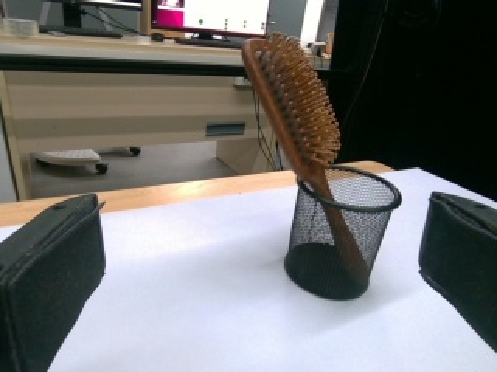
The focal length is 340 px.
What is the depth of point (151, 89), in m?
1.39
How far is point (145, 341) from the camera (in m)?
0.24
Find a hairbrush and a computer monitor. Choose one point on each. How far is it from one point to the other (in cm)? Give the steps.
Hairbrush: at (286, 81), depth ≈ 26.7 cm
Computer monitor: at (207, 19), depth ≈ 166.4 cm
Offset in the image plane ≈ 75.8 cm
Depth offset = 166.4 - 26.7 = 139.7 cm
Total distance = sqrt(offset in the image plane^2 + depth offset^2) = sqrt(75.8^2 + 139.7^2) = 158.9 cm
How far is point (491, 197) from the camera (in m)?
1.20
